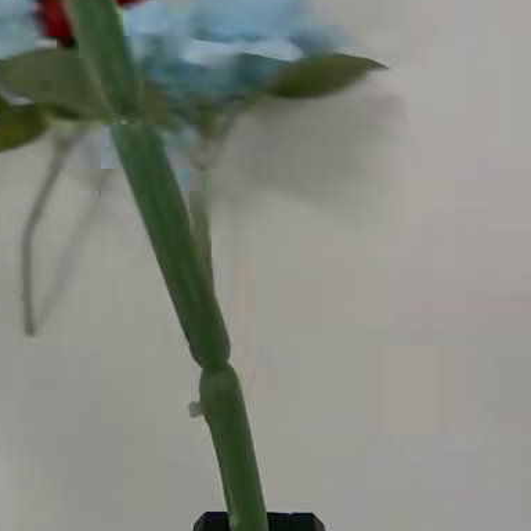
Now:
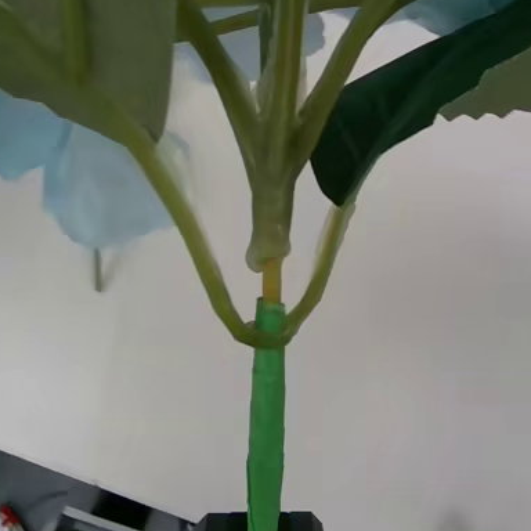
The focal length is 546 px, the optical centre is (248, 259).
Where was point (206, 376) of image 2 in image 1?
[112, 447]
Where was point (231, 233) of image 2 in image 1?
[153, 285]
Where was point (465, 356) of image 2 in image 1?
[389, 458]
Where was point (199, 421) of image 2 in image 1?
[100, 502]
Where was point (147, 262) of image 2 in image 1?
[75, 310]
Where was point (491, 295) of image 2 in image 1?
[419, 381]
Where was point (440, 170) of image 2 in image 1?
[360, 230]
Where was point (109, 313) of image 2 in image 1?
[35, 362]
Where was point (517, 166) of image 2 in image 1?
[444, 229]
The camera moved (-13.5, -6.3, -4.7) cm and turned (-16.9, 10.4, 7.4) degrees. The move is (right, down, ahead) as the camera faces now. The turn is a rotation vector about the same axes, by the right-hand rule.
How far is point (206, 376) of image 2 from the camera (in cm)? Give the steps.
Same point in image 1: (112, 447)
Lens distortion: small
With the camera's turn undone = (112, 447) rotated by (16.9, -10.4, -7.4) degrees = (28, 307)
Shift in x = 28 - 206 = -178 px
Pixels from centre = 28 - 248 = -220 px
Depth = (focal length × move right - pixels from centre × move ahead) / shift = (546 × (-13.5) - (-220) × (-4.7)) / (-178) = (-7371 - 1034) / (-178) = -8405 / (-178) = 47.2 cm
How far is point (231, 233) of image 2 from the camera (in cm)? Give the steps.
Same point in image 1: (153, 285)
Lens distortion: small
With the camera's turn undone = (153, 285) rotated by (16.9, -10.4, -7.4) degrees = (35, 138)
Shift in x = 35 - 231 = -196 px
Pixels from centre = 35 - 248 = -213 px
Depth = (focal length × move right - pixels from centre × move ahead) / shift = (546 × (-13.5) - (-213) × (-4.7)) / (-196) = (-7371 - 1001.1) / (-196) = -8372.1 / (-196) = 42.7 cm
